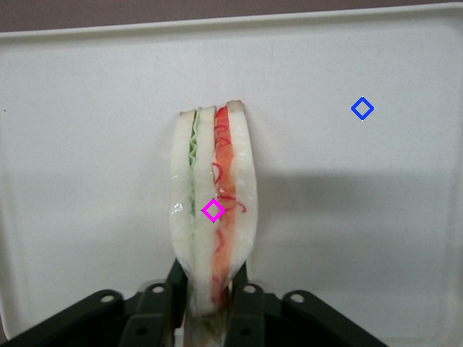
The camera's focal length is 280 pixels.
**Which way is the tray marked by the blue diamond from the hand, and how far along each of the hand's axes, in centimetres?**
10.4 to the right, 9.4 up and 5.2 forward

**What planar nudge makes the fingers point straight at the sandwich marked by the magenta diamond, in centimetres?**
0.2 to the right and 4.0 up

